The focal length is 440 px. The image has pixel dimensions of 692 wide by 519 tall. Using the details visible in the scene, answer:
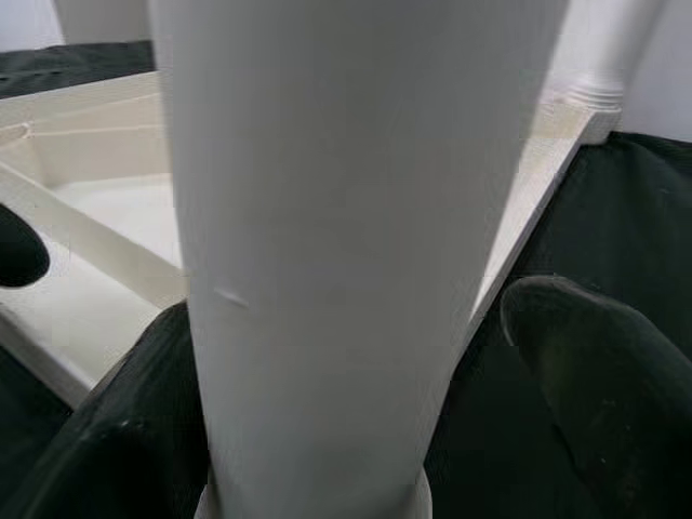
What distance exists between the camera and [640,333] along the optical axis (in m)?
0.070

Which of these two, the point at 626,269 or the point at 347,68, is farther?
the point at 626,269

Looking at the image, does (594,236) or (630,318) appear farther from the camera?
(594,236)

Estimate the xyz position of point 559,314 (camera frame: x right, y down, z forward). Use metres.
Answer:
(0.039, 0.011, 0.079)

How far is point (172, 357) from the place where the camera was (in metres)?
0.065

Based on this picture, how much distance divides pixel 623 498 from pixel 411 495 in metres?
0.030

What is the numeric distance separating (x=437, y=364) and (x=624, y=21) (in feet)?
1.492

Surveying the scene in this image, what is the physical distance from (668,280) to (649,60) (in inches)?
9.48

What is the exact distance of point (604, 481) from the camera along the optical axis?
6.4cm

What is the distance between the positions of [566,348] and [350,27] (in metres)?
0.064

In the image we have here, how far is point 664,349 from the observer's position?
0.219 feet

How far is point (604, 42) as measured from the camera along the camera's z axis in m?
0.395

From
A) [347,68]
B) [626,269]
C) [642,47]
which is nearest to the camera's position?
[347,68]

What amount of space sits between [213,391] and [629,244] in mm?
299

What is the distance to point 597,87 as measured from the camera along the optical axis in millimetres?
406

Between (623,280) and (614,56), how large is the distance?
25.5 cm

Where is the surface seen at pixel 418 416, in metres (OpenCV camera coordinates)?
(0.010, 0.023, 0.061)

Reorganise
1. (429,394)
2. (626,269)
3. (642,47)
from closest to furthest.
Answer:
(429,394)
(626,269)
(642,47)

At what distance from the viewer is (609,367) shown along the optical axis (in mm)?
67

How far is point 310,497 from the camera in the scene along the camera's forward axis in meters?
0.063

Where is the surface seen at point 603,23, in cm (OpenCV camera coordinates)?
(23.3, -20.8, 39.3)

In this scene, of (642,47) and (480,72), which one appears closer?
(480,72)

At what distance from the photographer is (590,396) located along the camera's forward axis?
68mm
